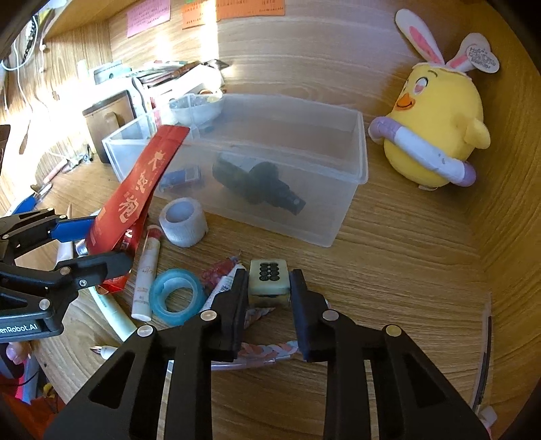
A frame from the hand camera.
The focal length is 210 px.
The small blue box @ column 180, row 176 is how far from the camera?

169 mm

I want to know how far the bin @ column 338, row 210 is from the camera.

135 mm

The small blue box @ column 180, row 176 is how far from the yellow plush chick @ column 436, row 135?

262 mm

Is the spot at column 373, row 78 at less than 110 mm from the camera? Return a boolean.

false

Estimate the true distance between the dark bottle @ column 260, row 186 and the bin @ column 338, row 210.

56 mm

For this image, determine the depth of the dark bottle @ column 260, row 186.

146 mm

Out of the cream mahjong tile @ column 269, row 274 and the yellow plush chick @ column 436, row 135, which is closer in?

the cream mahjong tile

